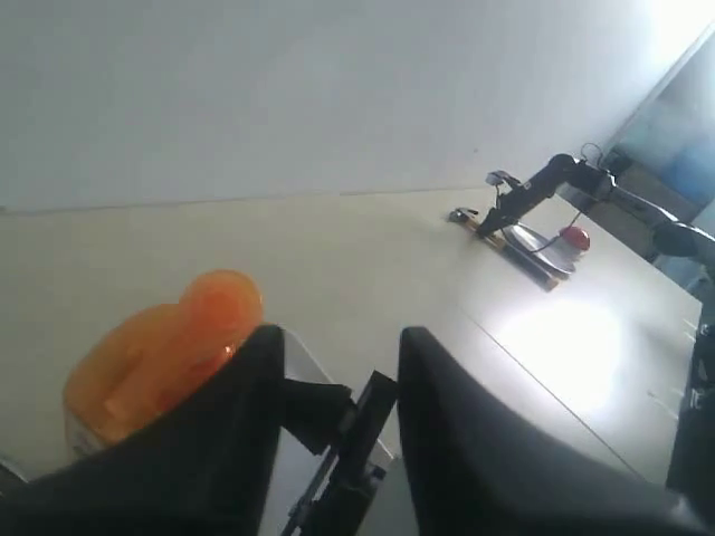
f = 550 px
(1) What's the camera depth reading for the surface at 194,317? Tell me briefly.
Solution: 7.5 inches, roughly.
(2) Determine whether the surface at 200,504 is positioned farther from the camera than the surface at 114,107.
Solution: no
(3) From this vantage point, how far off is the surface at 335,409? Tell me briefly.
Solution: 11.4 inches or so.
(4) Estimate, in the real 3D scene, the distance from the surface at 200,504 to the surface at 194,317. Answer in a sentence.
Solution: My estimate is 5.5 inches.
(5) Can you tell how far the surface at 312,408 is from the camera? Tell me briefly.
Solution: 11.5 inches, roughly.
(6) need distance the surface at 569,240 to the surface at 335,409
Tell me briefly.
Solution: Around 46.8 inches.
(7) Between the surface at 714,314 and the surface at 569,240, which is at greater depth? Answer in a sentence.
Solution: I'd go with the surface at 714,314.
